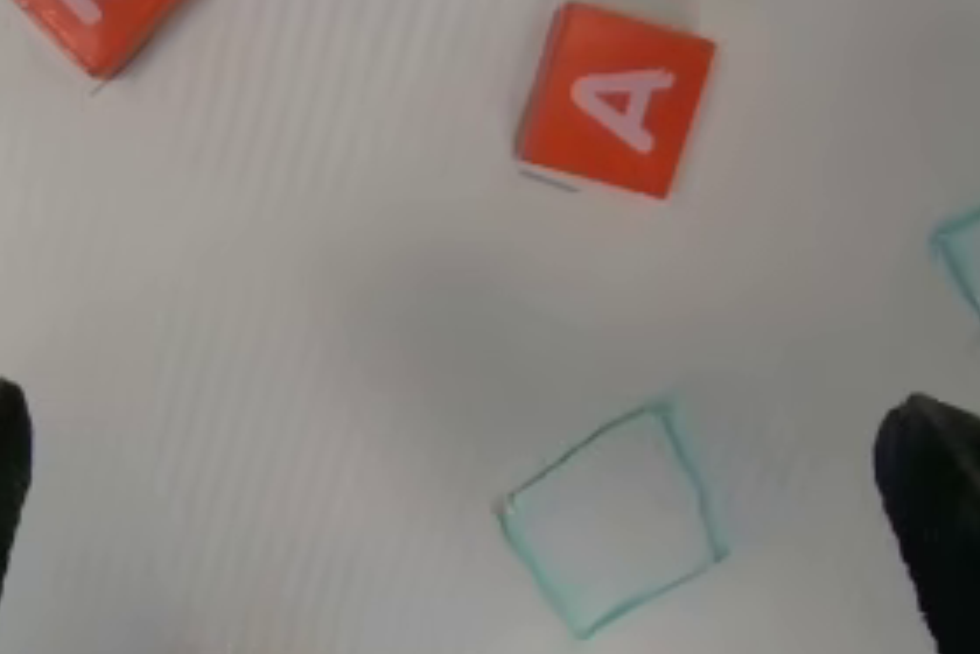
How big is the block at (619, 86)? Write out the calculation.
Physical size ≈ 2.9 cm
Endpoints: (591, 178), (639, 21)
Size in the image = √((639 − 591)² + (178 − 21)²) = 164 px
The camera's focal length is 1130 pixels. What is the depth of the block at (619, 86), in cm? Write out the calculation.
Distance from the camera = focal length × physical size ÷ size in the image = 1130 × 2.9 ÷ 164 = 20.0 cm
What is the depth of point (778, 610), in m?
0.26
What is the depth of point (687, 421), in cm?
24.4
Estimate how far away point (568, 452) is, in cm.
24.7
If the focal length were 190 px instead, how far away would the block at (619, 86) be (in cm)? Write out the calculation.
Distance from the camera = focal length × physical size ÷ size in the image = 190 × 2.9 ÷ 164 = 3.4 cm
